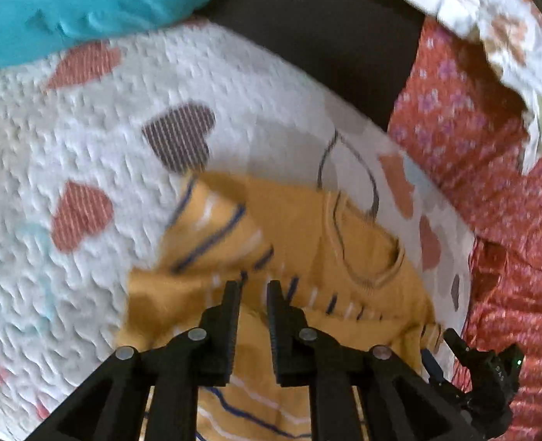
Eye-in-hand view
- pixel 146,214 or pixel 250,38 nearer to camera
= pixel 146,214
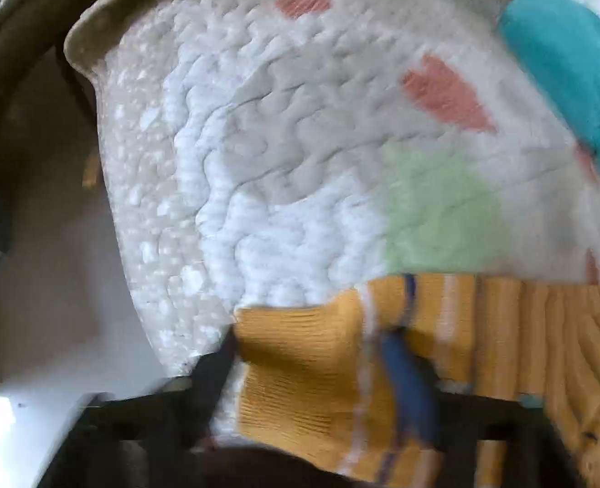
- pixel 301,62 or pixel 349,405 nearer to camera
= pixel 349,405
